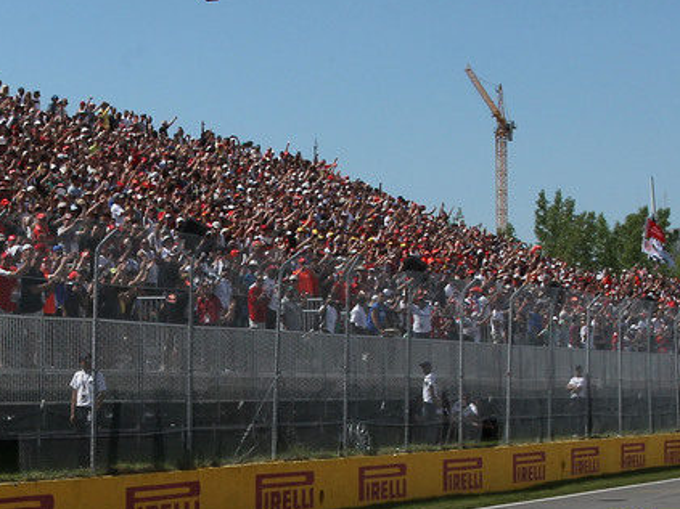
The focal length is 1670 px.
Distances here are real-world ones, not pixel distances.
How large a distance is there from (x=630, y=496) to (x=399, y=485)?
4.05 metres

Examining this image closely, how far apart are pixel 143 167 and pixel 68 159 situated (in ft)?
13.8

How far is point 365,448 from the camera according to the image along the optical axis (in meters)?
27.3

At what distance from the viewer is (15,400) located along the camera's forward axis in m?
19.4

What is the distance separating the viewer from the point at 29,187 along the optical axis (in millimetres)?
25248

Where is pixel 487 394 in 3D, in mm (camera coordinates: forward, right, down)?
(31968, 2811, 2662)

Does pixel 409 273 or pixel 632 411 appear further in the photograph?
pixel 632 411

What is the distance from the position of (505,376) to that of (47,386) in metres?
14.3

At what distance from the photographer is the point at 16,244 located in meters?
19.1

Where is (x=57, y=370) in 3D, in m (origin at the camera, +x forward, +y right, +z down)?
(20.07, -3.41, 1.39)

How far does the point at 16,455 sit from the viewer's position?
1935cm

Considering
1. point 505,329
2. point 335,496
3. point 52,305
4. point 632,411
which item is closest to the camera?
point 52,305

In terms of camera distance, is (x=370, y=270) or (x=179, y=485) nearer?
(x=179, y=485)

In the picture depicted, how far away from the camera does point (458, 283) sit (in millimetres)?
31169

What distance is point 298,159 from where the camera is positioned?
4602 cm

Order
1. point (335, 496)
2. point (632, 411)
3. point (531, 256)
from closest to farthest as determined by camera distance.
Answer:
1. point (335, 496)
2. point (632, 411)
3. point (531, 256)

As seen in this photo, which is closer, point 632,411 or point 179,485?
point 179,485

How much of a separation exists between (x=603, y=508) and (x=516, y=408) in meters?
7.51

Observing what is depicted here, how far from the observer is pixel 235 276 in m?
23.8

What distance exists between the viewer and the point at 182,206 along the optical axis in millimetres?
32604

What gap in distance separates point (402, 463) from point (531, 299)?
7109mm

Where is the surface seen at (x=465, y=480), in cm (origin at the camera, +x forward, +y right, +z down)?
(3010, 224, 406)

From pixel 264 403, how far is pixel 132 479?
3.79 meters
